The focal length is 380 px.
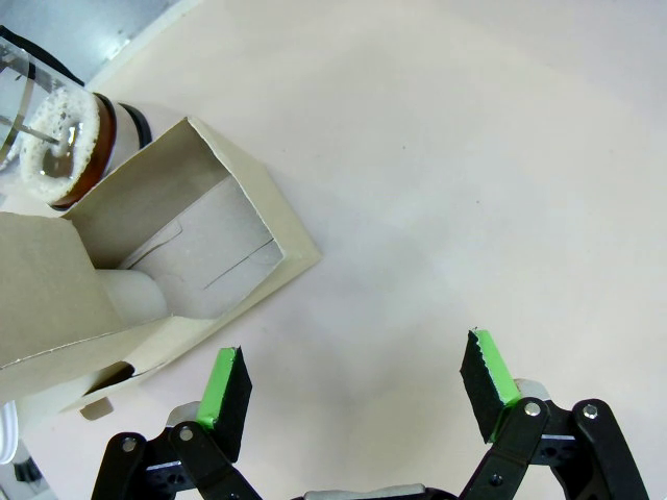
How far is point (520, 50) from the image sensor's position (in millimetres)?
228

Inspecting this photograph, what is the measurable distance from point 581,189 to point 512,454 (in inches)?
8.47

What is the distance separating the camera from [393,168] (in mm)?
237

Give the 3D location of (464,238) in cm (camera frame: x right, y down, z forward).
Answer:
(8.2, -1.1, 22.8)

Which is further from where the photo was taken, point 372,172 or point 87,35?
point 87,35

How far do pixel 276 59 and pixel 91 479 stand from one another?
0.406m

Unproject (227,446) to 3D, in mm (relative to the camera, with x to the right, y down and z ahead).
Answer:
(-31, 55, 97)

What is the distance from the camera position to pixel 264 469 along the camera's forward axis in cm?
23.7

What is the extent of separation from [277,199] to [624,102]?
27.2cm

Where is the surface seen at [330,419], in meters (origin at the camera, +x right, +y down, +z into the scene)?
(-0.002, 0.108, 0.233)

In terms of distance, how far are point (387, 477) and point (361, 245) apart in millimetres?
159

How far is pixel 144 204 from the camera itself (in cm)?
21.4

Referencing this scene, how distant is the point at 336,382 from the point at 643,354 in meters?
0.227

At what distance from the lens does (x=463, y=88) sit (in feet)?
0.764

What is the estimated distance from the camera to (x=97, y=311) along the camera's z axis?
0.146 meters

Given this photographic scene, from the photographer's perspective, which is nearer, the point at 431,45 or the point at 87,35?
the point at 431,45

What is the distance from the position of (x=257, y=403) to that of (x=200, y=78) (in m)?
0.247

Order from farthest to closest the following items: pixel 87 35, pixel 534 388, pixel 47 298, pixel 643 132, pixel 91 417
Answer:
pixel 87 35
pixel 91 417
pixel 643 132
pixel 47 298
pixel 534 388

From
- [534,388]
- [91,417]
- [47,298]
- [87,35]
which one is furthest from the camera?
[87,35]

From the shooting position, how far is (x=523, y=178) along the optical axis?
0.224 metres

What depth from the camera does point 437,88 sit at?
236 millimetres

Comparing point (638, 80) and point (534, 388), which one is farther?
point (638, 80)

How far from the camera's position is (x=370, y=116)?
9.49 inches
